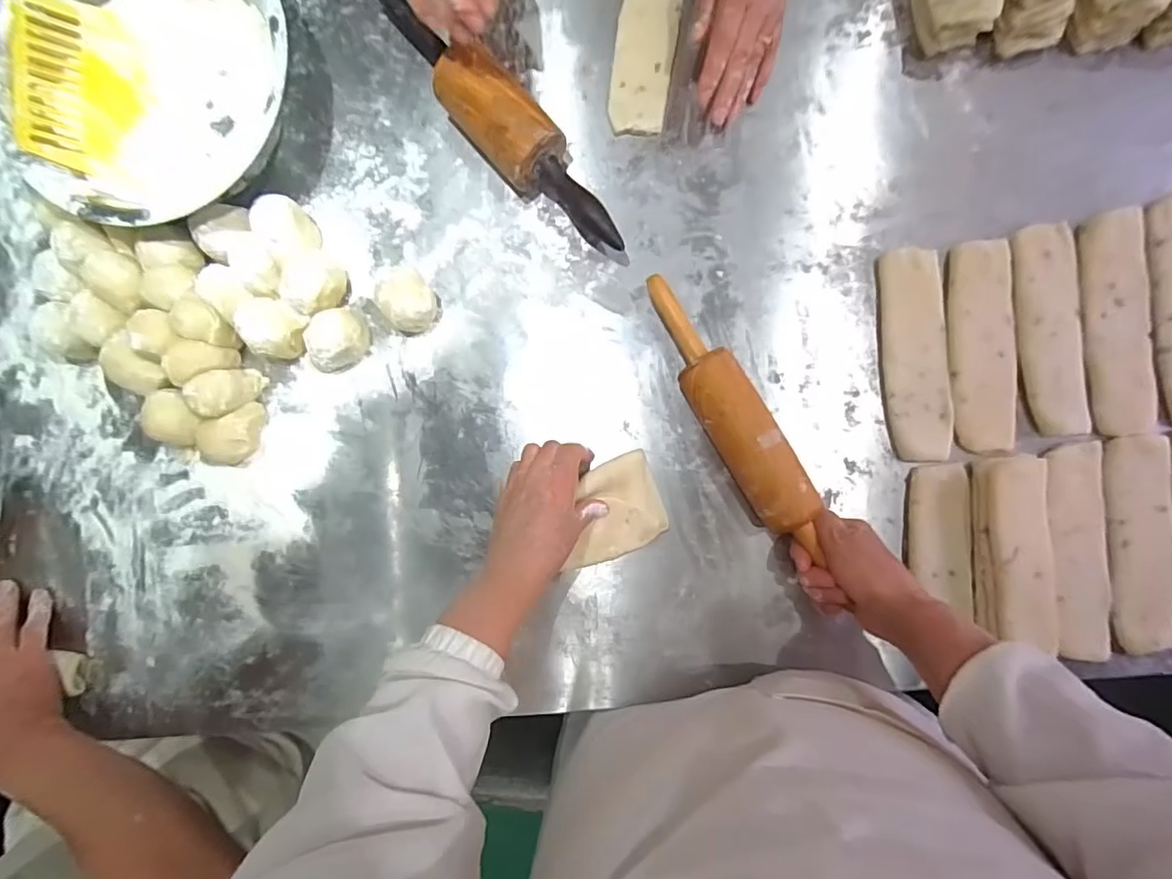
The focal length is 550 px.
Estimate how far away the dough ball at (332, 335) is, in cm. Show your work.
Edge pixels: (302, 338), (371, 338)
True size ≈ 6.7 cm
Size in pixels = 371 − 302 = 69 px
Distance from the camera = focal length × true size ÷ size in pixels = 550 × 6.7 ÷ 69 = 53.4 cm
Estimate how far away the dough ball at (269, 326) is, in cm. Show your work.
Edge pixels: (233, 324), (307, 324)
True size ≈ 7.3 cm
Size in pixels = 307 − 233 = 74 px
Distance from the camera = focal length × true size ÷ size in pixels = 550 × 7.3 ÷ 74 = 54.3 cm
